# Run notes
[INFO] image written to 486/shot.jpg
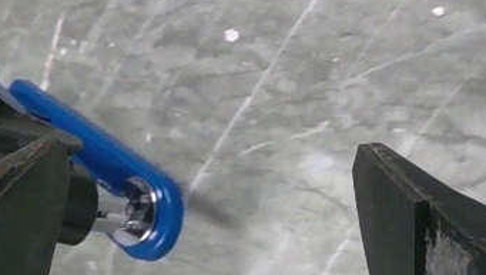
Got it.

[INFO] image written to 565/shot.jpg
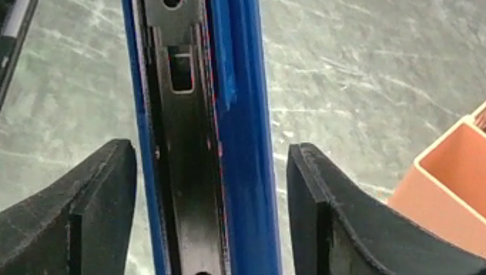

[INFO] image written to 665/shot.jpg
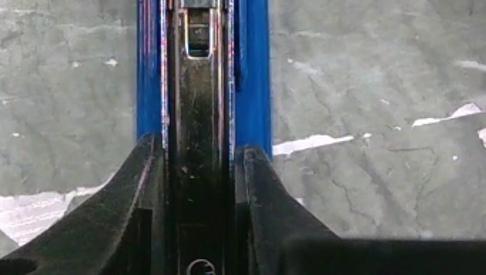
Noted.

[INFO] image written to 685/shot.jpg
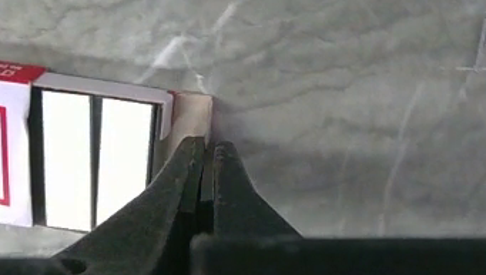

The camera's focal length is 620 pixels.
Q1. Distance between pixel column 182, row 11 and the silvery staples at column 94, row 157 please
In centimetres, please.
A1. Around 4.1 centimetres.

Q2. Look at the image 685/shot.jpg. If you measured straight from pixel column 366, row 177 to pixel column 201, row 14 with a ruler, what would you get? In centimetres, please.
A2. Around 5.6 centimetres.

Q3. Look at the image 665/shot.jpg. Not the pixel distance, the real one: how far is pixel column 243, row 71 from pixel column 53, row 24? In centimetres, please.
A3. Around 5.3 centimetres.

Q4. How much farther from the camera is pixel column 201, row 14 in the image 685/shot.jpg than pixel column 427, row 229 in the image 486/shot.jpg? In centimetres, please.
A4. 4.5 centimetres.

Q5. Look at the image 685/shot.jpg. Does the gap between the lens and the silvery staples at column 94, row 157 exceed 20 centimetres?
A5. No.

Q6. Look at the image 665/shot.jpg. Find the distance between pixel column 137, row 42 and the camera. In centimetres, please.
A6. Around 15.7 centimetres.

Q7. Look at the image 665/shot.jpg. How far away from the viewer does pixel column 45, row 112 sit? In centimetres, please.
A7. Around 16.1 centimetres.

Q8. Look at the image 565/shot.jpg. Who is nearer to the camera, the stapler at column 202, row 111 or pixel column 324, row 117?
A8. The stapler at column 202, row 111.

